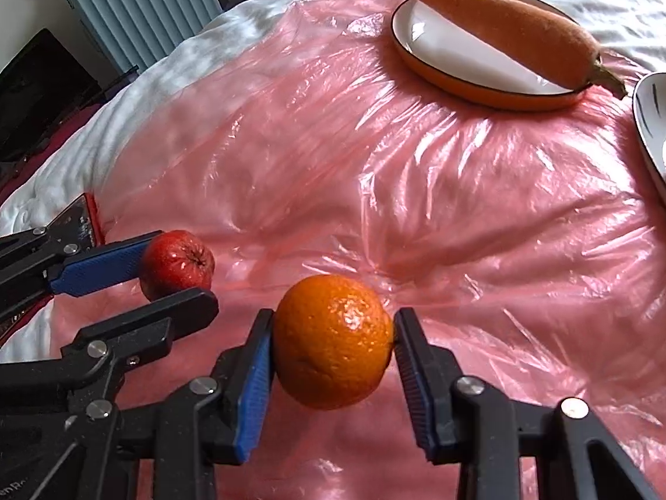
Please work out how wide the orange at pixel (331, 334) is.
around 3.6cm

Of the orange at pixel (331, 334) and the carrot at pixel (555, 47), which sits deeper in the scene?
the carrot

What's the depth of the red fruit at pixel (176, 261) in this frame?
around 12.5cm

